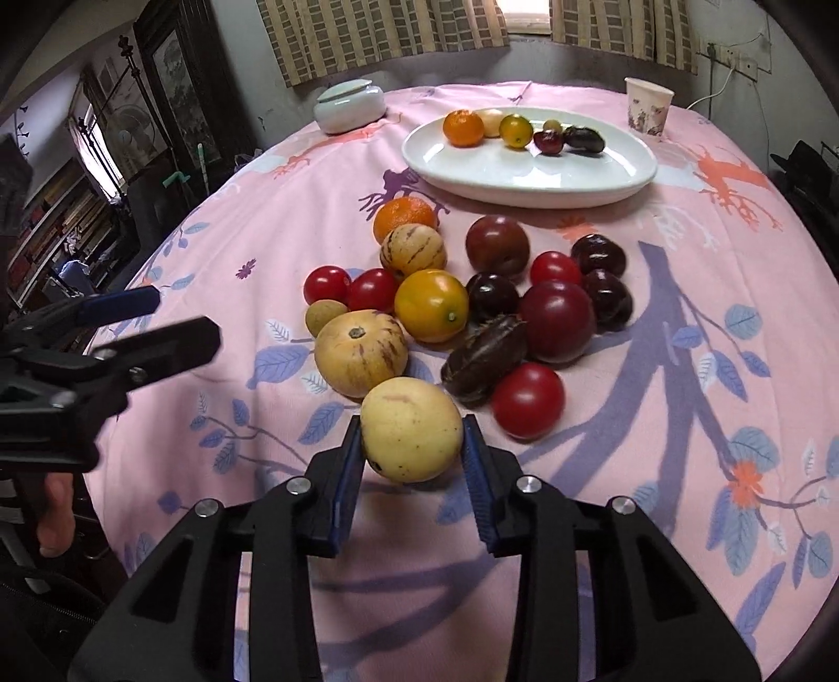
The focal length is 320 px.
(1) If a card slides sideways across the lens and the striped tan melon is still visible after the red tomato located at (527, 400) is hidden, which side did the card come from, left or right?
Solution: Right.
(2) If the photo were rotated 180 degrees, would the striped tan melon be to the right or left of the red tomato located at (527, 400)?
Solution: Right.
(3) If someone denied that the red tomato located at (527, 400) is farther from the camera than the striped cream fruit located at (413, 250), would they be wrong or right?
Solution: Right.
